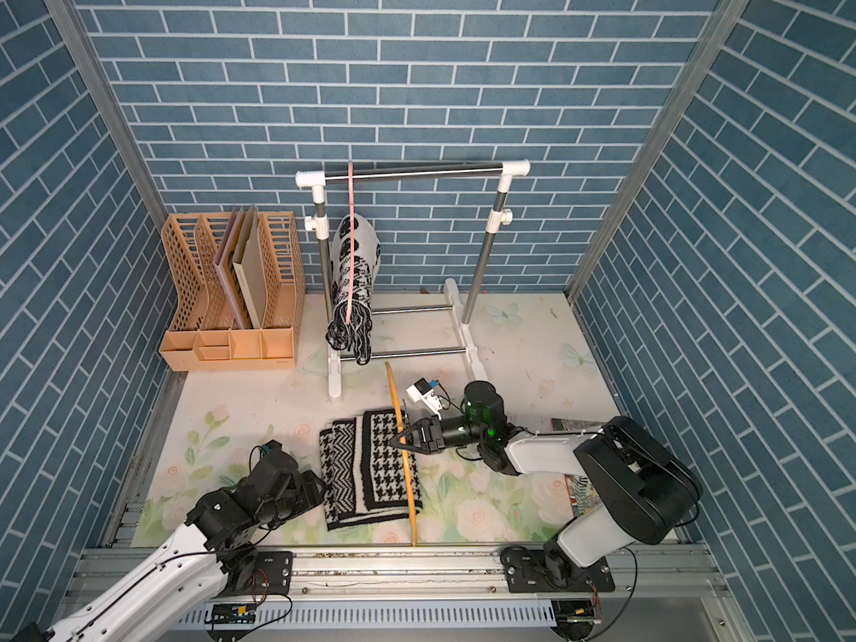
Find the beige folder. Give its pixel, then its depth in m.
(250, 270), 0.896 m
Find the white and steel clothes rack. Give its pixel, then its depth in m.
(471, 349), 1.052 m
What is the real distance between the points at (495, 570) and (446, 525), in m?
0.117
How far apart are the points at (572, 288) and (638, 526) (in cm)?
91.8
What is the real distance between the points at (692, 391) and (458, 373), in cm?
49.4
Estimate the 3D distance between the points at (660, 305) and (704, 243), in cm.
15.9
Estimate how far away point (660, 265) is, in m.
0.901
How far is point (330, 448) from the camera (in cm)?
88.1
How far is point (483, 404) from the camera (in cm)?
69.6
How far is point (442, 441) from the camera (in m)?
0.722
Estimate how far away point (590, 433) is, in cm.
54.4
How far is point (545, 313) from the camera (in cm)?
120.0
